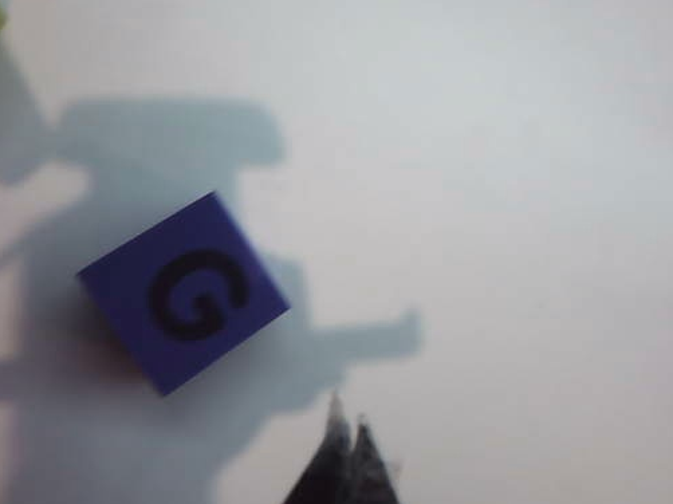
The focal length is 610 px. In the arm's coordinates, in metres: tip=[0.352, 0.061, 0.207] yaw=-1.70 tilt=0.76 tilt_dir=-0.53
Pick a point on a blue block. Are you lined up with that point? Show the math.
Blue block: at (182, 291)
Spot straight below the gripper: (248, 336)
Gap right in the image ≈ -0.027 m
Gap up in the image ≈ 0.020 m
Image right, in the arm's axes = (cos(yaw), sin(yaw)) = (cos(-1.70), sin(-1.70)) = (-0.129, -0.992)
Image up, in the arm's axes = (-sin(yaw), cos(yaw)) = (0.992, -0.129)
Move = gap right * image right + gap up * image up = -0.027 * (-0.129, -0.992) + 0.020 * (0.992, -0.129) = (0.023, 0.024) m
New position = tip + move = (0.352, 0.061) + (0.023, 0.024) = (0.375, 0.085) m
Length of the move = sqrt(0.023^2 + 0.024^2) = 0.033 m
Lined up (within 0.02 m)? 0.033 >= 0.02, so no
